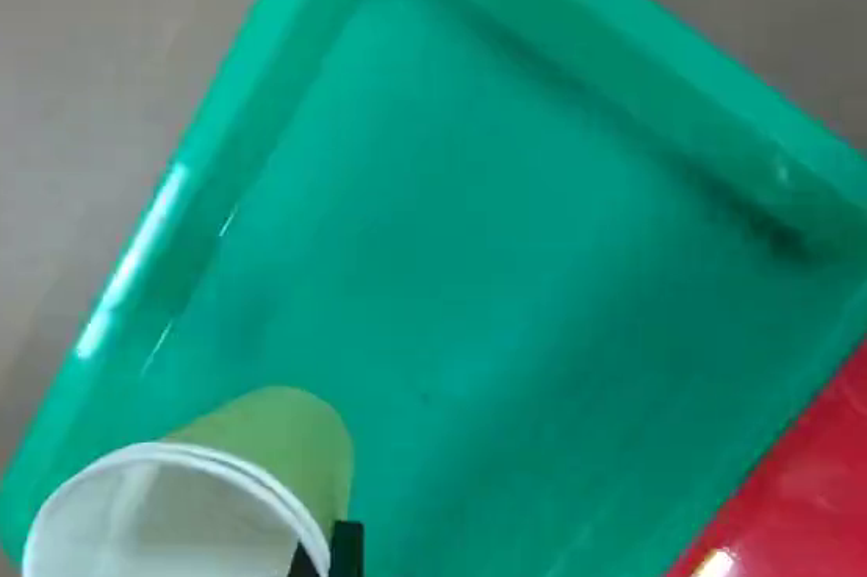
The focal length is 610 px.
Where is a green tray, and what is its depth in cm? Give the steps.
Pixel: (485, 208)
Endpoints: (160, 186), (732, 491)
Size in pixels = √((732 − 160)² + (491 − 186)²) = 648 px
Physical size ≈ 24.8 cm
Distance = focal length × physical size / size in pixels = 610 × 24.8 / 648 = 23.3 cm
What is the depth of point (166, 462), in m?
0.129
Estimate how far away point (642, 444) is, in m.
0.268
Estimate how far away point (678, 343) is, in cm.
25.9
